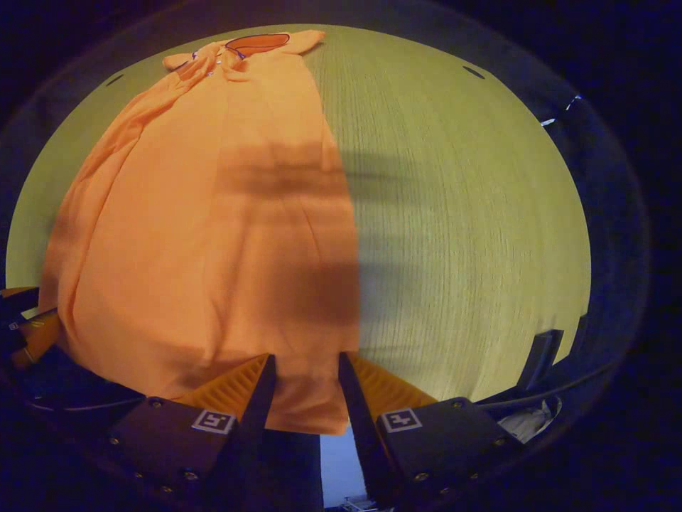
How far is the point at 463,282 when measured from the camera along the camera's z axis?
14.8 centimetres

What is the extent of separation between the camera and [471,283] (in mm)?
148

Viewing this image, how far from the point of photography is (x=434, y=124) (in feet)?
0.560

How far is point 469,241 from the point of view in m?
0.153

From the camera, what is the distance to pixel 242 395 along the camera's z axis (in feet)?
0.271

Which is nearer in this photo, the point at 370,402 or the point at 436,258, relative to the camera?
the point at 370,402

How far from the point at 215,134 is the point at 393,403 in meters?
0.226

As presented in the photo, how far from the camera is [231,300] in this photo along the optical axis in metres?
0.125

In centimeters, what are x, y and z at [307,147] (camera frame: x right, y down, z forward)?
(-2.1, -8.8, 14.4)

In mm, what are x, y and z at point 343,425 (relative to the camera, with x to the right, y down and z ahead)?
(8, 138, 122)

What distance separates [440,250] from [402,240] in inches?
1.17

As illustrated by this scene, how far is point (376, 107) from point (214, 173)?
15.5cm

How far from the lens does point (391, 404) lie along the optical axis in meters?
0.081

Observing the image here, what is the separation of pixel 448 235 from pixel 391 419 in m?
0.135

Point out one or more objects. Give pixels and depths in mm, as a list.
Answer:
- hem (307, 405): 122 mm

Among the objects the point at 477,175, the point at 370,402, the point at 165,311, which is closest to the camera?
the point at 370,402

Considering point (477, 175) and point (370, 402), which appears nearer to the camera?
point (370, 402)

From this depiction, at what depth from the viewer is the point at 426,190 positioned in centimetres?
15.4
